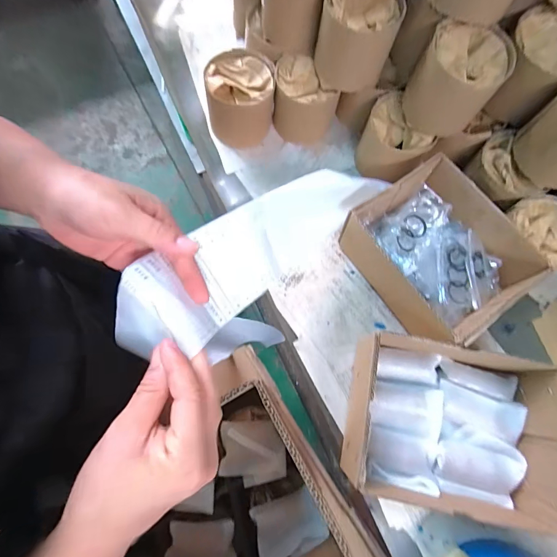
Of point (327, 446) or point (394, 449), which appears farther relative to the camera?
point (327, 446)

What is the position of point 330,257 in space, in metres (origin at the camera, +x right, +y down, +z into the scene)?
(0.071, -0.029, 0.468)

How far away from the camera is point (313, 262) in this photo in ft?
1.515

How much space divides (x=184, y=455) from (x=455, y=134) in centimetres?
46.8

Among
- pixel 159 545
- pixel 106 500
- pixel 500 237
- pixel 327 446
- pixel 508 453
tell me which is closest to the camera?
pixel 106 500

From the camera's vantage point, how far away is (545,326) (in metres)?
0.455

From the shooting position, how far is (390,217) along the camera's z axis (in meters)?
0.446

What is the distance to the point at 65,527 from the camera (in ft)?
0.643

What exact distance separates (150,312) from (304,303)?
23.5cm

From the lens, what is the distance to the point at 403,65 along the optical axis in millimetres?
464

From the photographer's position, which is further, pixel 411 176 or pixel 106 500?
pixel 411 176

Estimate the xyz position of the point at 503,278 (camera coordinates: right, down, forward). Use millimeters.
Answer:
(280, 0, 426)

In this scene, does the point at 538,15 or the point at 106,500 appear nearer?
the point at 106,500

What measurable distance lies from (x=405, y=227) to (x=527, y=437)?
26.8 cm

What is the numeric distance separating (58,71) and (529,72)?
71.26 inches

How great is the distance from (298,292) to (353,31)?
30.8 centimetres

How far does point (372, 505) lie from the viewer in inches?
15.26

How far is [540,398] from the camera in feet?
1.183

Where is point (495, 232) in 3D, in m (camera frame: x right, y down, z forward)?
(0.263, -0.055, 0.413)

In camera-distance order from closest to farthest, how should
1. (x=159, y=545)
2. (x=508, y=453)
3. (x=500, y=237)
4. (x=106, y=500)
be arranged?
(x=106, y=500), (x=508, y=453), (x=500, y=237), (x=159, y=545)

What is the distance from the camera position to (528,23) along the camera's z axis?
0.389 meters

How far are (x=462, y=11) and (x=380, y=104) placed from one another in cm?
12.1

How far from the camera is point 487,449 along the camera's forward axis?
0.379m
